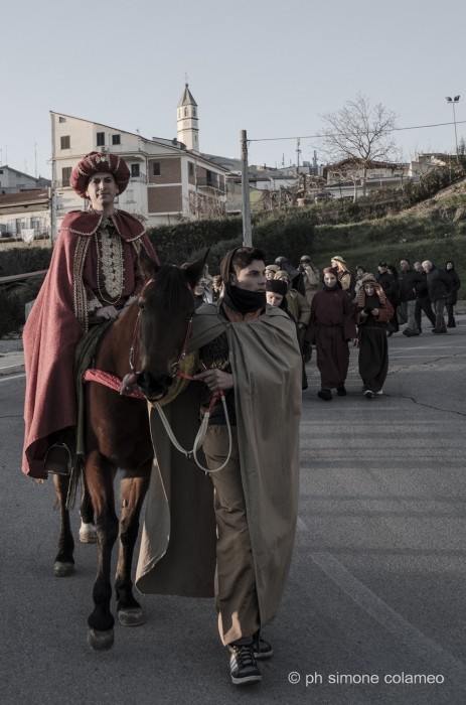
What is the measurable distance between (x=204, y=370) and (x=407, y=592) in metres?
1.97

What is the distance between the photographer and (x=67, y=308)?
5.02m

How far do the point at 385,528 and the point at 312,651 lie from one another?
235 cm

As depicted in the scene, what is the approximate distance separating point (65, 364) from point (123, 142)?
7338 centimetres

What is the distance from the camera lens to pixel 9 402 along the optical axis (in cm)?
1294

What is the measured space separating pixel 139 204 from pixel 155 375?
7198cm

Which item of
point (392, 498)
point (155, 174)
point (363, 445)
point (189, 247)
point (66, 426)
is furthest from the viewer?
point (155, 174)

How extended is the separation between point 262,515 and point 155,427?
30.0 inches

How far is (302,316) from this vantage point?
13086 mm

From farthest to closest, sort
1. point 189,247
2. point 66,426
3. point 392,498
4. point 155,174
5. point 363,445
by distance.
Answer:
point 155,174
point 189,247
point 363,445
point 392,498
point 66,426

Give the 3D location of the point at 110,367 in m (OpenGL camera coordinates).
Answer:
(-0.69, -0.08, -4.57)

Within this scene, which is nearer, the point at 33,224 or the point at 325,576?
the point at 325,576

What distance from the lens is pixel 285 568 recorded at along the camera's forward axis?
13.4 ft

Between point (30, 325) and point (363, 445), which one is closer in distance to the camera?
point (30, 325)

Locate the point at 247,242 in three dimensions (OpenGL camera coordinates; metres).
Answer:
(0.48, 3.75, -27.70)

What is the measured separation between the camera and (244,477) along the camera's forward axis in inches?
157

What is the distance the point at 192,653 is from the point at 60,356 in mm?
1887

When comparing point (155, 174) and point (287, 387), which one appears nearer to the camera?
point (287, 387)

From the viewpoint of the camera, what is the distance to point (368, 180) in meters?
76.1

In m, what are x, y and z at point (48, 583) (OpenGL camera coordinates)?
(-1.17, -1.47, -5.18)

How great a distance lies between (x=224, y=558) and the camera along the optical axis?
13.1 ft

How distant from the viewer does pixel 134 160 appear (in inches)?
2945

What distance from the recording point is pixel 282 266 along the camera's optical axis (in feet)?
45.5
